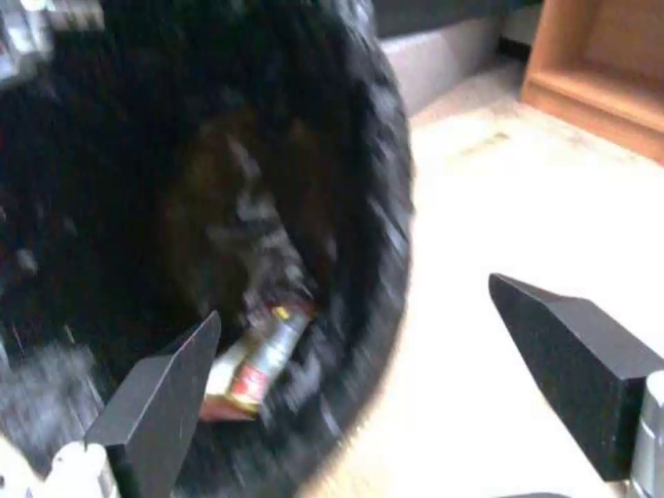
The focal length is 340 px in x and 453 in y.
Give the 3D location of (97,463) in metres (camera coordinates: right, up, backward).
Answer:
(-0.047, -0.032, -0.067)

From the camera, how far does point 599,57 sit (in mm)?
1080

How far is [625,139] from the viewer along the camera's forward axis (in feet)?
2.795

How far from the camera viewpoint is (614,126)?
866 mm

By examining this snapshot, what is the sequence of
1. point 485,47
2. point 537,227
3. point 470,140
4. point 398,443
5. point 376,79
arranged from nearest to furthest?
1. point 376,79
2. point 398,443
3. point 537,227
4. point 470,140
5. point 485,47

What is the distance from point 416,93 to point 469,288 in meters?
0.547

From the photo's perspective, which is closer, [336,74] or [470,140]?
[336,74]

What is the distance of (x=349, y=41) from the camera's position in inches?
7.38

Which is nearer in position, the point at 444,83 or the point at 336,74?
the point at 336,74

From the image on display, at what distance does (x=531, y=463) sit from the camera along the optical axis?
383mm

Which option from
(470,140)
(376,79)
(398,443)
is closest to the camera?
(376,79)

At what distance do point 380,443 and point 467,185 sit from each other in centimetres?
51.2

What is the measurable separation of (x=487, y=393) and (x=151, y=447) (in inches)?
17.48

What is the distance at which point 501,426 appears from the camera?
410mm

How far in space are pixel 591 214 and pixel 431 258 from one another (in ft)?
1.210

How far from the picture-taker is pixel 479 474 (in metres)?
0.375

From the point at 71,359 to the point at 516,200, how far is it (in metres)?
0.756

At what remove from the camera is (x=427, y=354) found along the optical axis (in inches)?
18.72

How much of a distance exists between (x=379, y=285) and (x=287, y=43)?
129 mm

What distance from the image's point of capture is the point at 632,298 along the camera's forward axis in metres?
0.545

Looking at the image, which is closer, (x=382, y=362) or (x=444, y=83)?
(x=382, y=362)

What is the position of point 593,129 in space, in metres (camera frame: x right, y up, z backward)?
(0.697, 0.232, -0.907)

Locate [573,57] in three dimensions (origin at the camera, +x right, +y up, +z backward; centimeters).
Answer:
(77.6, 45.5, -109.1)
